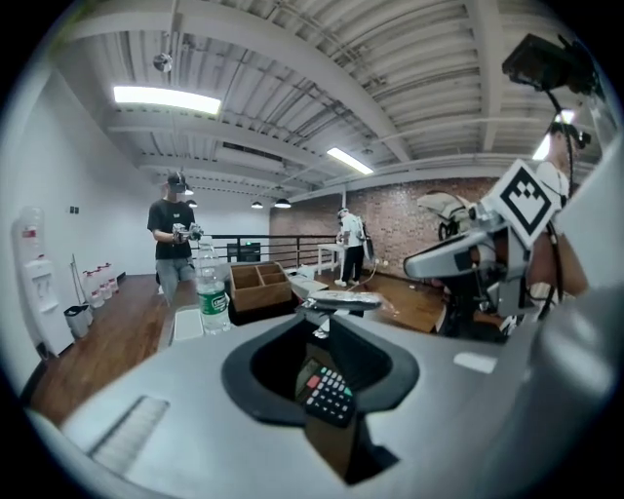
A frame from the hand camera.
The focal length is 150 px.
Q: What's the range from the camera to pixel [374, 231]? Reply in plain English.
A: Its depth is about 3.6 metres.
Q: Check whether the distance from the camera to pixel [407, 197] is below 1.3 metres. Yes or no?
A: no
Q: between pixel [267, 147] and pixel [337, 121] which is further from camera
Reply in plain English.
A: It's pixel [267, 147].
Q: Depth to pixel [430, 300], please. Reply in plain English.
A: That's 2.1 metres.
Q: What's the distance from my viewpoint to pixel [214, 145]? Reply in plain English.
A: Roughly 2.5 metres.
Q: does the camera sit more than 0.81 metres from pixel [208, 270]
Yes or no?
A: no
